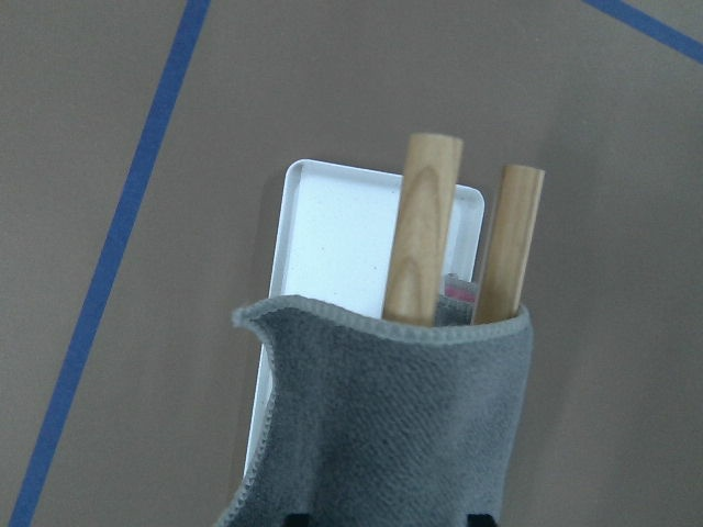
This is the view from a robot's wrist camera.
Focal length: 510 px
Could you work out the distance between the spot at pixel [583, 17] and the spot at pixel [1, 165]?
Options: 304 millimeters | 150 millimeters | 619 millimeters
304 millimeters
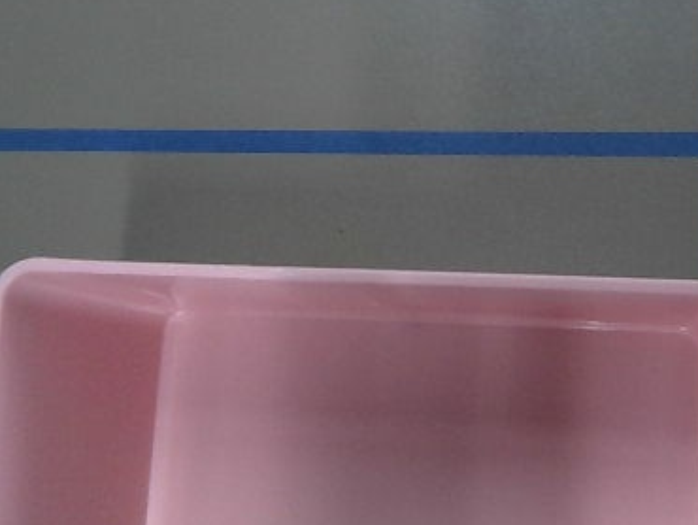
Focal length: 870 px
Could you work out the distance between the spot at pixel [563, 138] and the spot at pixel [216, 55]?
Options: 246 millimeters | 160 millimeters
160 millimeters
